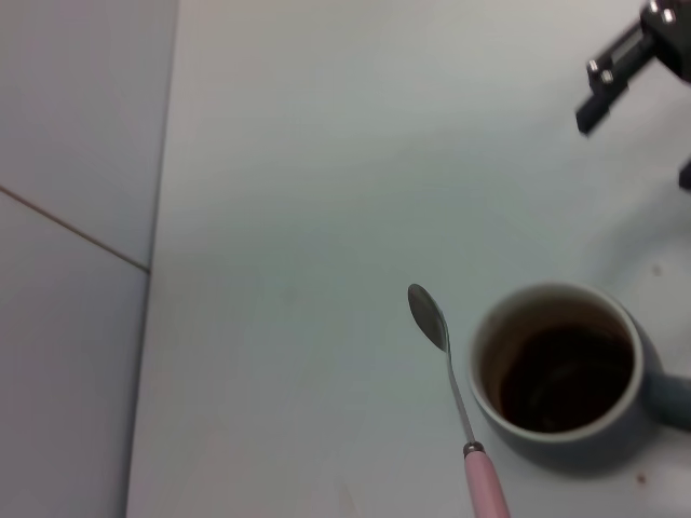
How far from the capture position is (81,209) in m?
0.53

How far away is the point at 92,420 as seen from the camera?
49.4 centimetres

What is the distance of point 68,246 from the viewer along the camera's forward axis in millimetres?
509

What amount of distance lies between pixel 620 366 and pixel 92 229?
1.316ft

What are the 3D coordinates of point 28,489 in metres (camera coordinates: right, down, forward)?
(-0.201, 0.148, 0.432)

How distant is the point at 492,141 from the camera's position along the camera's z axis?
1.551ft

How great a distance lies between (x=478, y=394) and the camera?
31.8 centimetres

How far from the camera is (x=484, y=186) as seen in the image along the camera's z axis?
1.513 feet

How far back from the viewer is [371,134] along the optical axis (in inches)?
20.73

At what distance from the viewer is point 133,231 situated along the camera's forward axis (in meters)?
0.58

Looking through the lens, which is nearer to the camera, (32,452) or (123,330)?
(32,452)

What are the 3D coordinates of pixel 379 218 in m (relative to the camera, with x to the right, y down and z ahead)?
(0.031, -0.033, 0.491)

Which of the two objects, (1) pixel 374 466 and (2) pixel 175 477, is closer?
(1) pixel 374 466

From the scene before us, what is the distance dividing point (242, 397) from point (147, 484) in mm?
97

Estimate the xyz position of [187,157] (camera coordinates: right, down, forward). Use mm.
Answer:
(-141, -98, 617)

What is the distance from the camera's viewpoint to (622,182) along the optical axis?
41.8 cm

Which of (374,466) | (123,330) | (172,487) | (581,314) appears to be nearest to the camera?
(581,314)

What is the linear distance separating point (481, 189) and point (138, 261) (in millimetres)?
302

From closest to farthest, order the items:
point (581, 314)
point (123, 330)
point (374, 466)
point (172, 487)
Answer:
point (581, 314)
point (374, 466)
point (172, 487)
point (123, 330)

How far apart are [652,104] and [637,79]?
0.02 metres

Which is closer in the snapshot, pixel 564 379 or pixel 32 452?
pixel 564 379

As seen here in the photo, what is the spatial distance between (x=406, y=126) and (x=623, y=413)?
290 millimetres

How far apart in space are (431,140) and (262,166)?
153 millimetres
